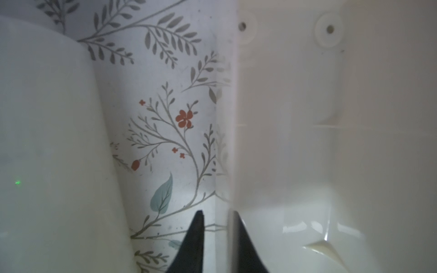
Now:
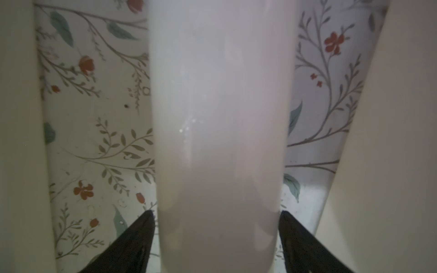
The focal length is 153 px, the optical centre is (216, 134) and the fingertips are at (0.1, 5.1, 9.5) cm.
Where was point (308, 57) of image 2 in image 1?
[165, 134]
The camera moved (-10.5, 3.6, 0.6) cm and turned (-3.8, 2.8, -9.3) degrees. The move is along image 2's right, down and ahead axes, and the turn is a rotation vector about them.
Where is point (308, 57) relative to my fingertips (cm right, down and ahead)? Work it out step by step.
Same point in image 1: (165, 134)
Lens distortion: small
Without the rotation = (165, 134) rotated by (3.8, -2.8, 9.3) degrees = (158, 115)
Shift in x = 158 − 308 = -150 px
Pixels from centre = 158 − 216 = -58 px
Depth = (focal length × move right − pixels from centre × move ahead) / shift = (153 × (-10.5) − (-58) × 0.6) / (-150) = (-1606.5 − (-34.8)) / (-150) = -1571.7 / (-150) = 10.5 cm
Right of the camera ≈ 6.3 cm
Down from the camera ≈ -4.9 cm
From the fingertips = (right, down, depth) − fingertips = (6.3, -4.9, 10.5) − (0.1, 5.1, 9.5) = (6.2, -10.0, 1.0) cm
Between the fingers? no
